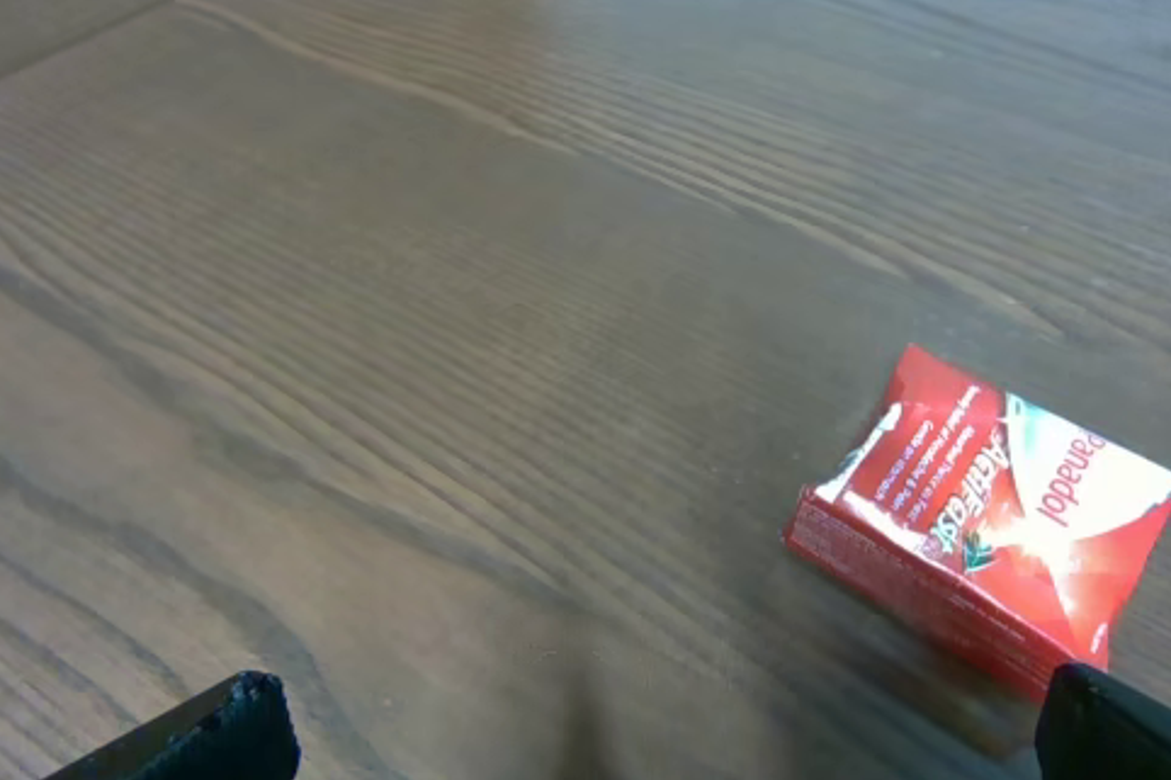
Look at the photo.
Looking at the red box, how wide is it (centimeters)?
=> Roughly 7.6 centimetres
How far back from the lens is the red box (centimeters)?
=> Roughly 20.3 centimetres
